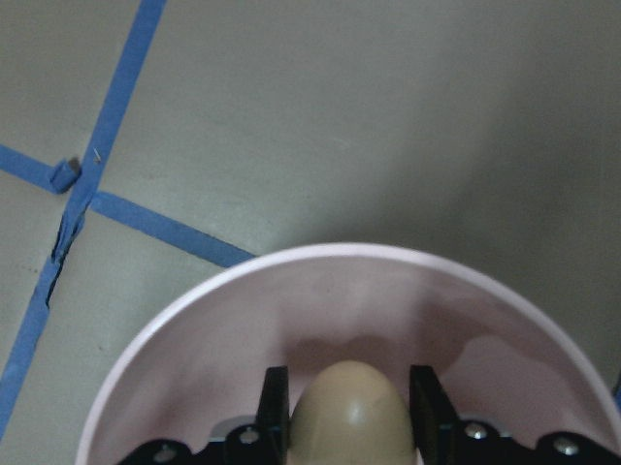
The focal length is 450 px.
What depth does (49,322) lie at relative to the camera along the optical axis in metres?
0.207

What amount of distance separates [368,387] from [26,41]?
210mm

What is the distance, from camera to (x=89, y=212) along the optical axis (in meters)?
0.204

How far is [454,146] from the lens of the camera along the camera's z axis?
19.3cm

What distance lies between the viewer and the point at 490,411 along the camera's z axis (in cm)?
16.7

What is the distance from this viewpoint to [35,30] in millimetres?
202

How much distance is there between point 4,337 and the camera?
20.9 centimetres

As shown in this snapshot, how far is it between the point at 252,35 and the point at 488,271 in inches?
5.73

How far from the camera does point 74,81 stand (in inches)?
7.95

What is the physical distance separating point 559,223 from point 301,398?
0.132 meters

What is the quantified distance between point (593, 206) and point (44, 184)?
9.57 inches

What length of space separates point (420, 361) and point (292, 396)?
0.185 ft

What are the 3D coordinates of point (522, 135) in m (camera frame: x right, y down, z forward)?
(0.089, -0.041, 0.191)

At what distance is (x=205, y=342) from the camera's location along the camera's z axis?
0.170 m

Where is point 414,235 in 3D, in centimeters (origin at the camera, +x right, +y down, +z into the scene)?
(4.4, 0.2, 19.6)

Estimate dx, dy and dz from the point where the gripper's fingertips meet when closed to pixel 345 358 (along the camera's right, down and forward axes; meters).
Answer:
(0.001, -0.004, 0.030)

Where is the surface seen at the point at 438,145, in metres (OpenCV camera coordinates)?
(0.053, -0.037, 0.194)

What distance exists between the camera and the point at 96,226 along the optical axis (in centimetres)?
20.4

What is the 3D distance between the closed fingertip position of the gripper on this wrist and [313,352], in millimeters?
33

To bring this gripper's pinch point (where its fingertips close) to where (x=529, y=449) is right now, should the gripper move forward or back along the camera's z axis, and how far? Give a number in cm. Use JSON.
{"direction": "back", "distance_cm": 5.2}

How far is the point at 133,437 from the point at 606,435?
0.583 feet

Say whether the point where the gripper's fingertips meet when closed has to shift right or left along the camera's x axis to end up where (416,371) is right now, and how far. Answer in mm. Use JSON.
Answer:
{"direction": "right", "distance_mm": 23}
